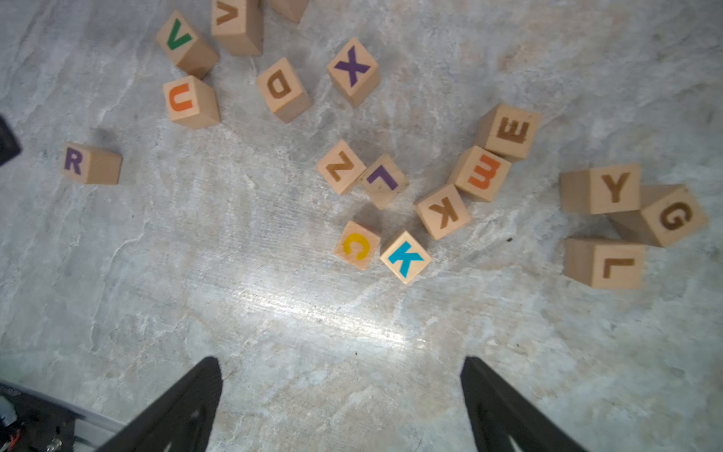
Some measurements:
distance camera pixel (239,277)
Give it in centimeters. 25.4 cm
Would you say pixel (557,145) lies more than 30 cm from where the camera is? no
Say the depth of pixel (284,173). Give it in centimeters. 23.7 cm
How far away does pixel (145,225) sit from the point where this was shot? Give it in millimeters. 264 mm
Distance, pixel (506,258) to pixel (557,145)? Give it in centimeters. 9.2 cm
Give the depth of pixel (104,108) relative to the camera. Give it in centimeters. 25.8 cm
